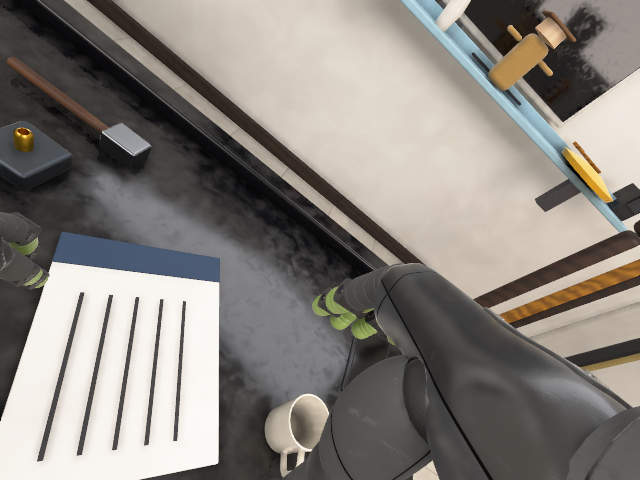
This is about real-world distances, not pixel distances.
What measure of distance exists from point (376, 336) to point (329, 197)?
171.6 centimetres

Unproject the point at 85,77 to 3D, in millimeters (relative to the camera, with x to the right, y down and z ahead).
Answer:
(-566, -392, 765)

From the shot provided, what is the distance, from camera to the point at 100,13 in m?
2.09

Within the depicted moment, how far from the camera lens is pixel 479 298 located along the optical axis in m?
1.22

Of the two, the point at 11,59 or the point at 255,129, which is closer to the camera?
the point at 11,59

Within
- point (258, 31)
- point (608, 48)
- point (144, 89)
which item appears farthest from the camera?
point (258, 31)

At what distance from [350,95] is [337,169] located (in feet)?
1.72

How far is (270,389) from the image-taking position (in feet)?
2.06

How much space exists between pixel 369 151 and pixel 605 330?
2205 mm

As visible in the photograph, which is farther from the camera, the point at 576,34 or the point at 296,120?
the point at 296,120

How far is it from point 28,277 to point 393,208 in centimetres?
235.1

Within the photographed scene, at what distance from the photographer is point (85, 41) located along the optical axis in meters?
0.77

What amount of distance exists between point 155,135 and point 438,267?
235.9 cm

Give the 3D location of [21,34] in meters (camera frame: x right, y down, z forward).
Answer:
(-0.681, -0.469, 0.723)

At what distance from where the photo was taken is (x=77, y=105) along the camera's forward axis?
669 mm

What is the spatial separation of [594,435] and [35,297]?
2.145 feet

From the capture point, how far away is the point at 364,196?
7.952 feet

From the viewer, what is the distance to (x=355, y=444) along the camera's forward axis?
0.299 feet

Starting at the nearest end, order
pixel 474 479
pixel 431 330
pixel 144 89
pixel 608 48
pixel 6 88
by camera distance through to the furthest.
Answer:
pixel 474 479
pixel 431 330
pixel 6 88
pixel 144 89
pixel 608 48

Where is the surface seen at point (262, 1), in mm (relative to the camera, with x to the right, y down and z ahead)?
(-333, -1379, 1833)

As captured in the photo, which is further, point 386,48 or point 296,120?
point 296,120

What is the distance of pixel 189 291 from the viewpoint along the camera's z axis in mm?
628

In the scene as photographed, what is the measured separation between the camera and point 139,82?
79.8 centimetres
